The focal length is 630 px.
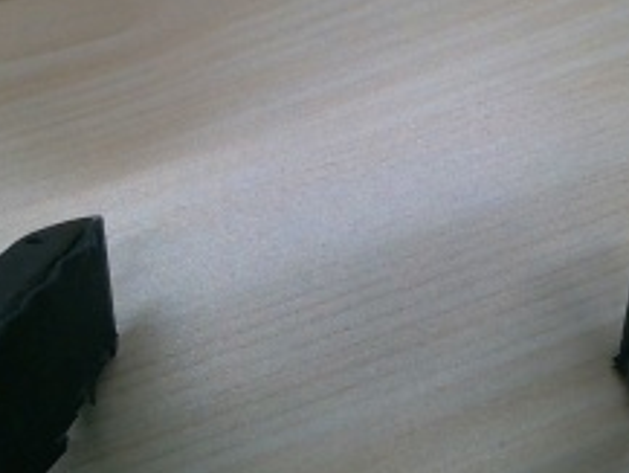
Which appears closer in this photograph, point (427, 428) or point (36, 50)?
point (427, 428)

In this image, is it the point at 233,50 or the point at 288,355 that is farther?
the point at 233,50

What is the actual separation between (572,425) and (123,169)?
9.0 cm

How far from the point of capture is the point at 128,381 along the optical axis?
103mm

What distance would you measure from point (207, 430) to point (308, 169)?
50mm

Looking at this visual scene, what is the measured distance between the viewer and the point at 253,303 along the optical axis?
108 mm

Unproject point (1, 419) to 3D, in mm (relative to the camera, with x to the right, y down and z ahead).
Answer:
(-32, 19, 64)

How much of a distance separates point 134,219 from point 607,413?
8.6cm

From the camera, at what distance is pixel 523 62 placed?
130mm

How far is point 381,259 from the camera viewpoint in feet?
0.365

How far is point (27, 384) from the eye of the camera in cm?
6.9

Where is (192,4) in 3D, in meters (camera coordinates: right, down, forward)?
(-0.027, -0.051, 0.137)

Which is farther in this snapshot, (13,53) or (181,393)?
(13,53)

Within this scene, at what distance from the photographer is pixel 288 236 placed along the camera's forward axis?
11.3cm

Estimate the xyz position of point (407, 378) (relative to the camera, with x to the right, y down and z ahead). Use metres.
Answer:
(0.015, 0.023, 0.102)

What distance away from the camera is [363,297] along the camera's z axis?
4.26 inches

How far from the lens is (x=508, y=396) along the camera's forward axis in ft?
0.332

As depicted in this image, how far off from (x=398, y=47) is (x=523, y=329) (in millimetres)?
63

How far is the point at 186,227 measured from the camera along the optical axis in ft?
0.374

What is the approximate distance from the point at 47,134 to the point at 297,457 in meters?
0.077
